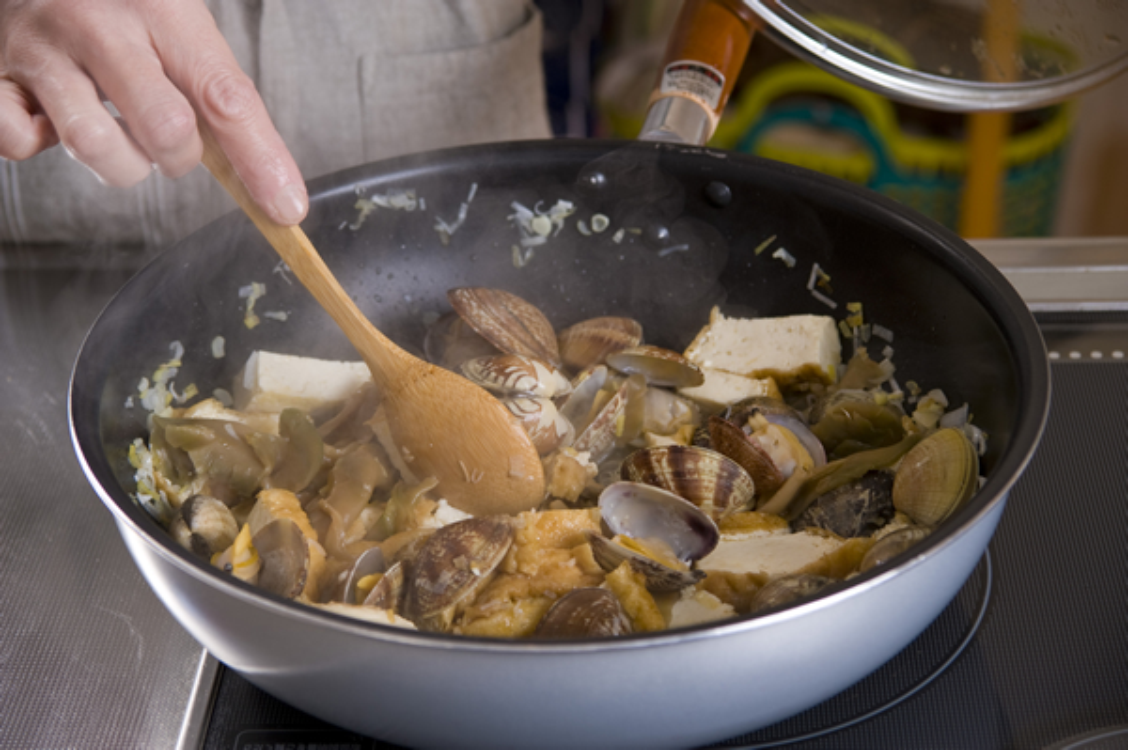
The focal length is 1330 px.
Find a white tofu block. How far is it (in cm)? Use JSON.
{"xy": [769, 348], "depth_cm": 43.4}
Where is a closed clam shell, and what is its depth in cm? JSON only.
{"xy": [692, 476], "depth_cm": 38.0}
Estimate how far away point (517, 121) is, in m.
0.564
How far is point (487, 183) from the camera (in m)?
0.445
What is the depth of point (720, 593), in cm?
35.5
